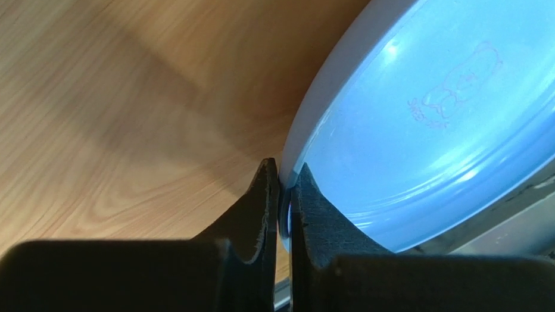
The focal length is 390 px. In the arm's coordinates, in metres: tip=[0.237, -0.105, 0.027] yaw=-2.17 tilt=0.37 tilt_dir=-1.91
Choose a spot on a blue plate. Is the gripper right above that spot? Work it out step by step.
Blue plate: at (503, 40)
Going straight down, the gripper lands at: (268, 133)
Offset right in the image ≈ 0.104 m
Offset up in the image ≈ 0.029 m
Image right, in the arm's axes = (cos(yaw), sin(yaw)) = (cos(-2.17), sin(-2.17)) = (-0.564, -0.826)
Image up, in the arm's axes = (-sin(yaw), cos(yaw)) = (0.826, -0.564)
Move = offset right × image right + offset up × image up = 0.104 × (-0.564, -0.826) + 0.029 × (0.826, -0.564) = (-0.035, -0.102) m
New position = tip + move = (0.237, -0.105) + (-0.035, -0.102) = (0.202, -0.207) m
Distance to move = √((-0.035)² + (-0.102)²) = 0.108 m
Lined up (within 0.02 m)? 0.108 ≥ 0.02, so no
